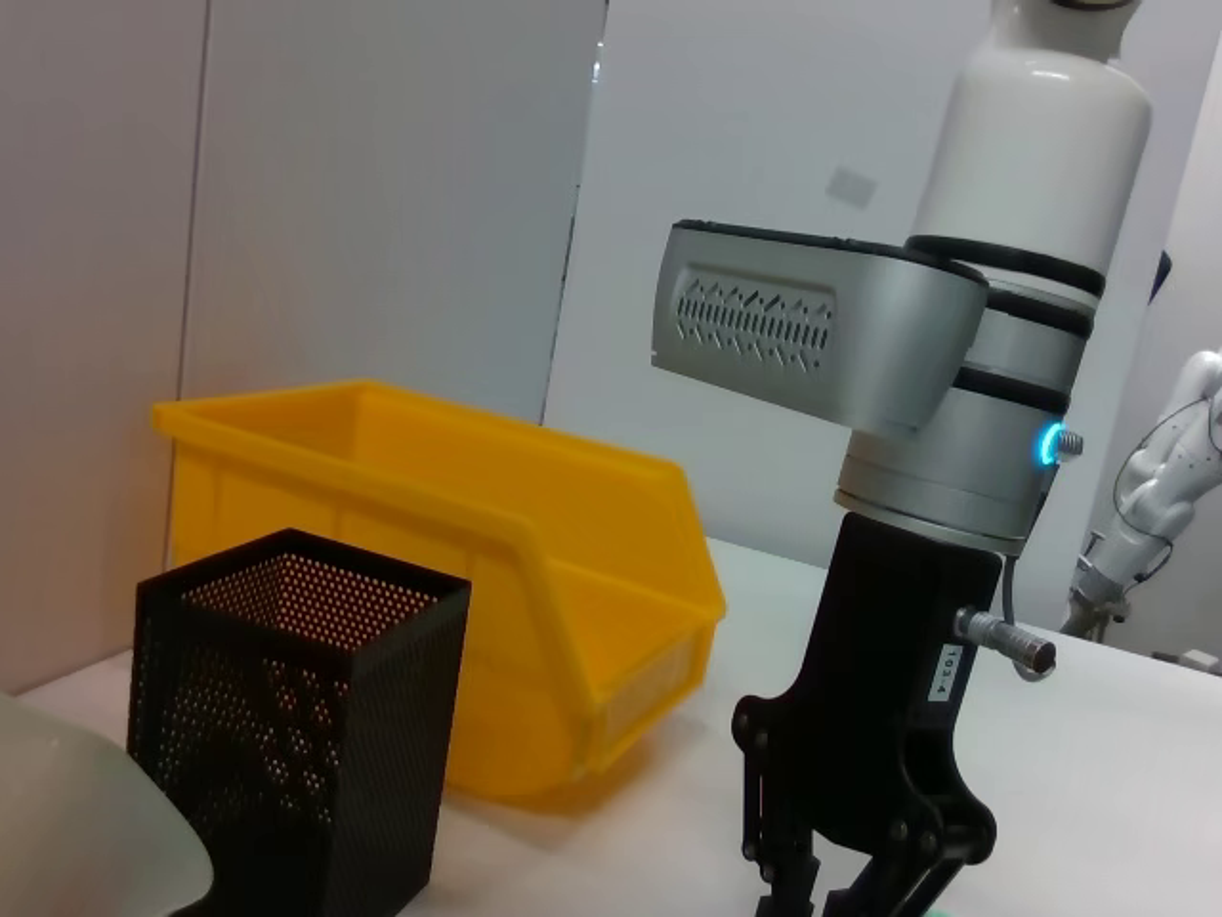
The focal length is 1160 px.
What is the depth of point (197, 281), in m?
0.514
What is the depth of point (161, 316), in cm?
49.9
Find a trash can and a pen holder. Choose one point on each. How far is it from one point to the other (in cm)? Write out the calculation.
Trash can: pixel (400, 730), depth ≈ 34.5 cm
Pen holder: pixel (289, 736), depth ≈ 32.0 cm
Gap in the image plane ≈ 2.6 cm
Depth gap = 34.5 − 32.0 = 2.5 cm
Straight-line distance = √(gap in the image plane² + depth gap²) = √(2.6² + 2.5²) = 3.6 cm
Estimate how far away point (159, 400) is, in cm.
51.0
